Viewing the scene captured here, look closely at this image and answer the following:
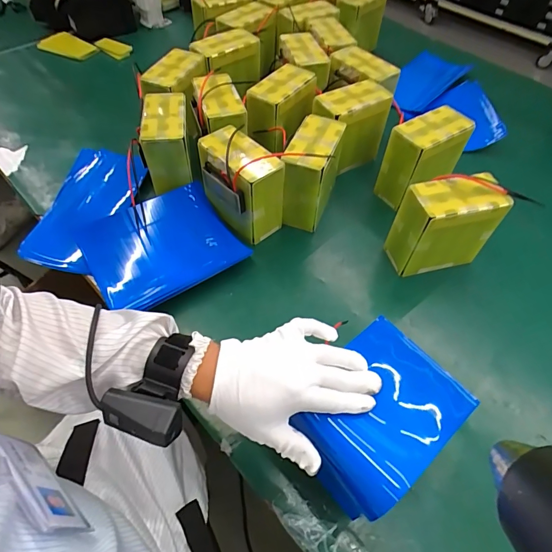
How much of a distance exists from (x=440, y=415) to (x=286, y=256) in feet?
1.236

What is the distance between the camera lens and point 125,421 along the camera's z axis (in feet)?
1.056

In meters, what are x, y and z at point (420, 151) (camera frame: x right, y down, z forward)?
(0.242, -0.208, 0.629)

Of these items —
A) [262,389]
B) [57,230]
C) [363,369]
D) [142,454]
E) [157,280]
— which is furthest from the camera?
[57,230]

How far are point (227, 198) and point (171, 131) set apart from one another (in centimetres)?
15.3

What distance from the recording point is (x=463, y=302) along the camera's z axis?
0.611m

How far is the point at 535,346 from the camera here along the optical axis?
0.570 m

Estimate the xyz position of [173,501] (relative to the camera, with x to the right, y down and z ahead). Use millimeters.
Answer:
(-134, 294, 491)

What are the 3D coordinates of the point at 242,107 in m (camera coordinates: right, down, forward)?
(-0.062, -0.308, 0.690)

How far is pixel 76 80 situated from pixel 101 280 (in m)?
0.578

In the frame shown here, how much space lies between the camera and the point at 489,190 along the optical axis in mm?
573

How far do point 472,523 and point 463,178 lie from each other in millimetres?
462

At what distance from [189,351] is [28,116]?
0.846 m

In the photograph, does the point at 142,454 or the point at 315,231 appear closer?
the point at 142,454

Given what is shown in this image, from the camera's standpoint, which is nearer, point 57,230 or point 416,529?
point 416,529

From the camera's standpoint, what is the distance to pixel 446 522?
0.444 meters

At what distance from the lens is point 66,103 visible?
0.871m

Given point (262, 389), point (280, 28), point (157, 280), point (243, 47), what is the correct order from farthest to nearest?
point (280, 28) → point (243, 47) → point (157, 280) → point (262, 389)

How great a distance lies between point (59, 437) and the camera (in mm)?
550

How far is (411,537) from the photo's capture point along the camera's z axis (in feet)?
1.443

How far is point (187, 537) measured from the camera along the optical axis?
0.476 meters

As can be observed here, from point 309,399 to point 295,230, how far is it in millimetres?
412

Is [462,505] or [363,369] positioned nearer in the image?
[363,369]
